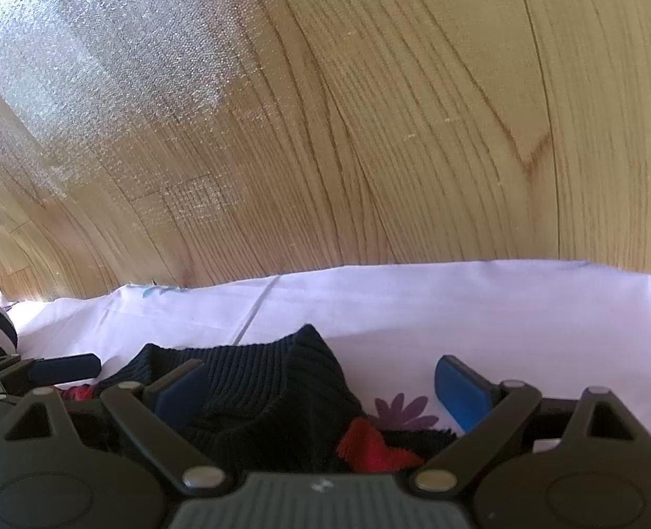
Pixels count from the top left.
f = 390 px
- What's the distance to the point at (539, 313) from the camera position? Answer in metres.
- 0.163 meters
- What is the distance between the camera and the surface at (285, 38)? Answer in metres.
- 0.148 meters
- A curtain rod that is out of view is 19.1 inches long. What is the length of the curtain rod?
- The curtain rod is 19.1 inches long.
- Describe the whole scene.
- A dark gripper with blue pads is at the bottom of the view, near a dark ribbed knitted item with a red patch. The knit lies on a pale cloth with a purple flower-like print, and a shiny wood-grain surface fills the upper part of the view.
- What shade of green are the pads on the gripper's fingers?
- The pads on the gripper's fingers are blue, not green.
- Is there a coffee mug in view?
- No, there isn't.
